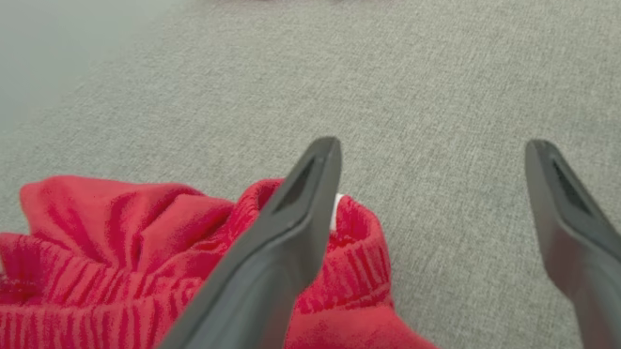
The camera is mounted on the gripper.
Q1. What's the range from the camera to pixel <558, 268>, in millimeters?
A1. approx. 79mm

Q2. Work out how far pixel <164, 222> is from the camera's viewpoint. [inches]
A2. approx. 5.9in

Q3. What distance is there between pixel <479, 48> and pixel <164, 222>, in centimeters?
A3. approx. 18.8cm

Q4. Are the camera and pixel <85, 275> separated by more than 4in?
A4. yes

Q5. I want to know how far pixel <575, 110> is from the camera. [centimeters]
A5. approx. 19.9cm

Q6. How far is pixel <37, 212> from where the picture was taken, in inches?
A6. approx. 6.3in

